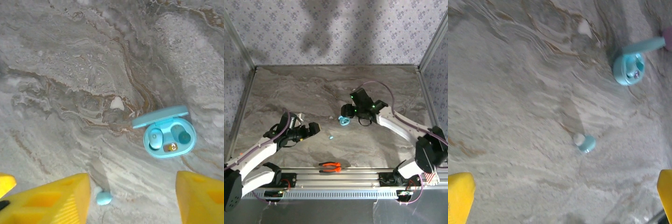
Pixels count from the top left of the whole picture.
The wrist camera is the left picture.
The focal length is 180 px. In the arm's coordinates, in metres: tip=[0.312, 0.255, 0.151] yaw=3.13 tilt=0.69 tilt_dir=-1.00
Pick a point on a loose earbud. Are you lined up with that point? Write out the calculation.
Loose earbud: pixel (103, 198)
Spot straight below the gripper: (177, 155)
Error right in the picture: about -0.099 m
Error up in the picture: about -0.057 m
Picture right, in the arm's axes = (cos(yaw), sin(yaw)) = (cos(3.13), sin(3.13)) = (-1.000, 0.012)
Picture up, in the arm's axes = (-sin(yaw), cos(yaw)) = (-0.012, -1.000)
Move = error right * picture right + error up * picture up = -0.099 * (-1.000, 0.012) + (-0.057) * (-0.012, -1.000) = (0.100, 0.056) m
New position = tip + move = (0.312, 0.255) + (0.100, 0.056) = (0.412, 0.311) m
Distance to move = sqrt(0.100^2 + 0.056^2) = 0.115 m
Lined up (within 0.02 m)? 0.115 >= 0.02, so no
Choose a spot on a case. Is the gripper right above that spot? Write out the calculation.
Case: pixel (170, 154)
Spot straight below the gripper: (177, 155)
Error right in the picture: about -0.008 m
Error up in the picture: about 0.002 m
Picture right, in the arm's axes = (cos(yaw), sin(yaw)) = (cos(3.13), sin(3.13)) = (-1.000, 0.012)
Picture up, in the arm's axes = (-sin(yaw), cos(yaw)) = (-0.012, -1.000)
Move = error right * picture right + error up * picture up = -0.008 * (-1.000, 0.012) + 0.002 * (-0.012, -1.000) = (0.008, -0.002) m
New position = tip + move = (0.312, 0.255) + (0.008, -0.002) = (0.320, 0.253) m
Distance to move = sqrt(0.008^2 + (-0.002)^2) = 0.008 m
Lined up (within 0.02 m)? 0.008 < 0.02, so yes
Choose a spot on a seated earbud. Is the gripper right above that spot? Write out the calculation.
Seated earbud: pixel (155, 138)
Spot straight below the gripper: (177, 155)
Error right in the picture: about -0.022 m
Error up in the picture: about 0.019 m
Picture right, in the arm's axes = (cos(yaw), sin(yaw)) = (cos(3.13), sin(3.13)) = (-1.000, 0.012)
Picture up, in the arm's axes = (-sin(yaw), cos(yaw)) = (-0.012, -1.000)
Move = error right * picture right + error up * picture up = -0.022 * (-1.000, 0.012) + 0.019 * (-0.012, -1.000) = (0.022, -0.019) m
New position = tip + move = (0.312, 0.255) + (0.022, -0.019) = (0.334, 0.236) m
Distance to move = sqrt(0.022^2 + (-0.019)^2) = 0.029 m
Lined up (within 0.02 m)? 0.029 >= 0.02, so no
